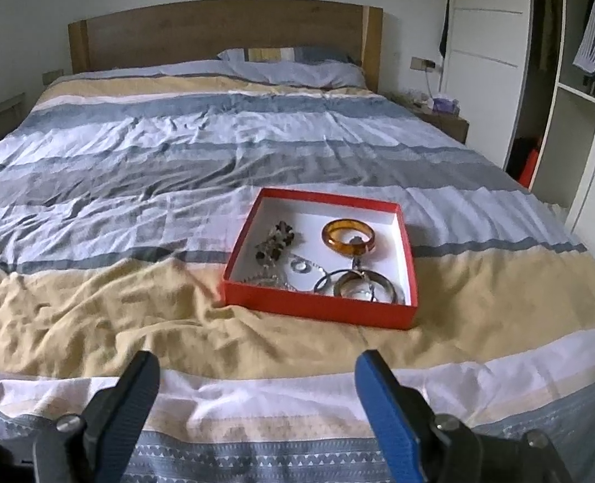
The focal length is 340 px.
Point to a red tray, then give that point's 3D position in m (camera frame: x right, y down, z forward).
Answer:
(318, 306), at (0.021, 0.065, 0.339)

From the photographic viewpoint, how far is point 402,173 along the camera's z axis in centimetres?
68.0

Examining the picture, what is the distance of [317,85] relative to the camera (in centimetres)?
156.1

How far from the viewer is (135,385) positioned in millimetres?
85

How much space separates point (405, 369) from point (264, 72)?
162.0cm

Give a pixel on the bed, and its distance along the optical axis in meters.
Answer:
(163,157), 0.685 meters

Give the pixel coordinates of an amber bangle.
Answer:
[348,236]

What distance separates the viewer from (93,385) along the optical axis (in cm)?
23.4

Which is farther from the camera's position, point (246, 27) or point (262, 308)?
point (246, 27)

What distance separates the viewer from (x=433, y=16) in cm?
173.3

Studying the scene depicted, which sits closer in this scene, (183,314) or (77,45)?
(183,314)

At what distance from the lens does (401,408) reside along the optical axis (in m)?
0.081

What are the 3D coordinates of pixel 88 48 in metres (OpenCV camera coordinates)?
(-1.191, -1.193, 1.511)

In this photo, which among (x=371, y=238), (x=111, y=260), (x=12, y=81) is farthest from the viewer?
(x=12, y=81)

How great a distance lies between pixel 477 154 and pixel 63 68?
2.252 meters

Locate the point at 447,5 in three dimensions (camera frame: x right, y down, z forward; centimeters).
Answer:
(103.3, -154.8, 168.0)

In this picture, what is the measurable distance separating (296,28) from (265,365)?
6.320 ft

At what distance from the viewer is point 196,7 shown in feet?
5.019

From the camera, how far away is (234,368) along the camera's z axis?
28.5cm

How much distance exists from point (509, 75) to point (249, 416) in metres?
1.867
